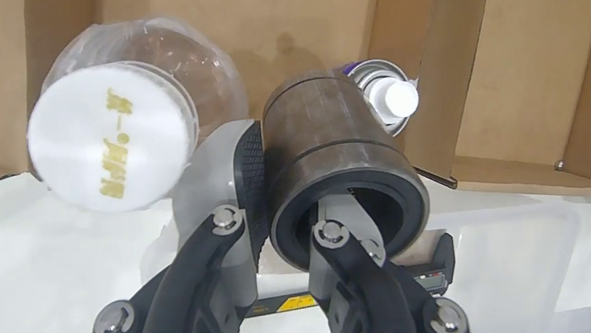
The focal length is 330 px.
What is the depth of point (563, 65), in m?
0.31
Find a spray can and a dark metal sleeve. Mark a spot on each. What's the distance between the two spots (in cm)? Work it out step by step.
Spray can: at (386, 95), depth ~ 15.0 cm
Dark metal sleeve: at (336, 156), depth ~ 10.7 cm
Gap across the image ~ 4.1 cm
Depth gap = 15.0 - 10.7 = 4.3 cm
Distance = sqrt(gap across the image**2 + depth gap**2) = sqrt(4.1**2 + 4.3**2) = 5.9 cm
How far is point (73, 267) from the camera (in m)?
0.24
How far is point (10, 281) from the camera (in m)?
0.24
